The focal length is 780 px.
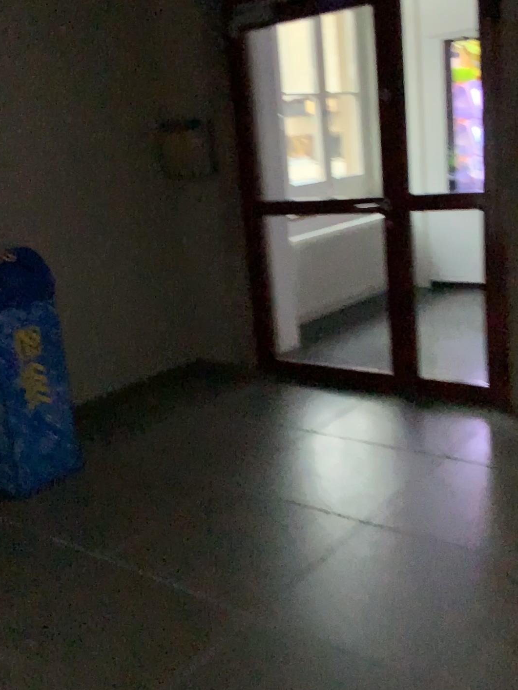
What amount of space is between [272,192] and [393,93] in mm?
1014

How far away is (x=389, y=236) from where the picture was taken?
4.10 m

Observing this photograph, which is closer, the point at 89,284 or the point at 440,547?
the point at 440,547

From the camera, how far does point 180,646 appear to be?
2379 mm

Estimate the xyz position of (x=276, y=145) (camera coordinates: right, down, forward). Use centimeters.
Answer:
(10, -118, 455)

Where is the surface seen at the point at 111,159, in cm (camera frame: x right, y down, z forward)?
(-86, -109, 454)

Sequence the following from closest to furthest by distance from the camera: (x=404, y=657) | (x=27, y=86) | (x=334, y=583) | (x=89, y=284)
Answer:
1. (x=404, y=657)
2. (x=334, y=583)
3. (x=27, y=86)
4. (x=89, y=284)

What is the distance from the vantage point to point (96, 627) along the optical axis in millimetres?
2520

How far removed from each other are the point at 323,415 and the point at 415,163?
4.84 feet

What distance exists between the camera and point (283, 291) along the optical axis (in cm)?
497

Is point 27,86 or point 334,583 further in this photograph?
point 27,86

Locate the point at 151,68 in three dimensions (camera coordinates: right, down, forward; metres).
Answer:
(-0.64, -1.66, 4.62)

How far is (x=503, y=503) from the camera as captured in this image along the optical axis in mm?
3038

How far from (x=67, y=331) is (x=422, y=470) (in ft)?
7.07

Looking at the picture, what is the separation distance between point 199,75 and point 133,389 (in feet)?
6.51

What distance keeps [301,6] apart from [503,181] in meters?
1.49

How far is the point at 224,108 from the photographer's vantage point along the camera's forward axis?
4.58m

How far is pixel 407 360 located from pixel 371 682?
7.57 feet

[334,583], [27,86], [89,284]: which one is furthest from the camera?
[89,284]

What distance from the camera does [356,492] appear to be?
3265mm

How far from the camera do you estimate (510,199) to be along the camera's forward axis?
360 centimetres

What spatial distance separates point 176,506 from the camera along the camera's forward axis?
10.8 feet
